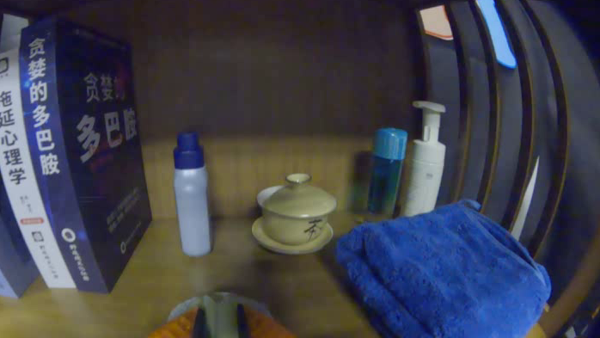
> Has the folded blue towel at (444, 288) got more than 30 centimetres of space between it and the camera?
no
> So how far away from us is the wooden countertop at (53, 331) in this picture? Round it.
approximately 12 centimetres
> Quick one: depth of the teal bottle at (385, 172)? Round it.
approximately 32 centimetres
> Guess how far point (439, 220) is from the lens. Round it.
approximately 26 centimetres
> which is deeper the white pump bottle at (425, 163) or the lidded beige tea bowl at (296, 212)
the white pump bottle
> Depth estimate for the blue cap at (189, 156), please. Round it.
approximately 24 centimetres
